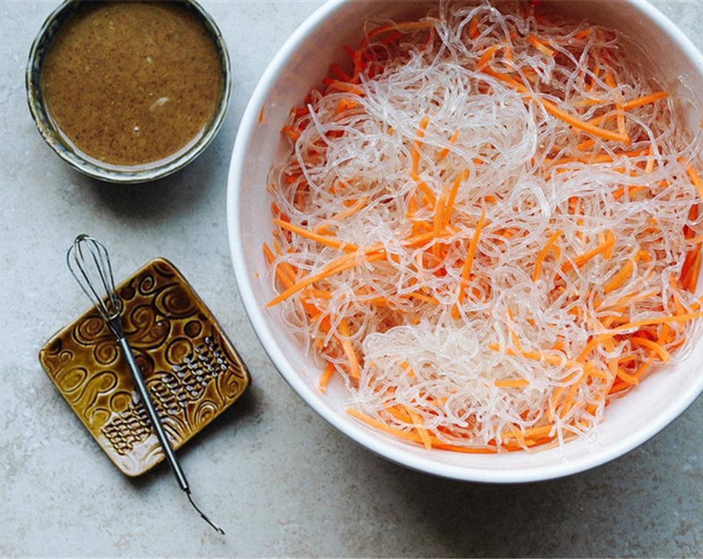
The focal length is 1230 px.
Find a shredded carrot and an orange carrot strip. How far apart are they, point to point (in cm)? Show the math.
Shredded carrot: at (469, 261), depth ≈ 52.5 cm
Orange carrot strip: at (559, 112), depth ≈ 53.3 cm
Gap across the image ≈ 7.6 cm
Depth gap = 53.3 - 52.5 = 0.8 cm
Distance = √(gap across the image² + depth gap²) = √(7.6² + 0.8²) = 7.6 cm
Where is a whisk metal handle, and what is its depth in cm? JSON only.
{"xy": [160, 425], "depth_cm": 60.6}
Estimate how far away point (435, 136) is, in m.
0.538
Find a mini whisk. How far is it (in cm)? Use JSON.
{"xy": [110, 311], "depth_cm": 61.5}
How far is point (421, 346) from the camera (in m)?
0.539
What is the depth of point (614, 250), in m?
0.538
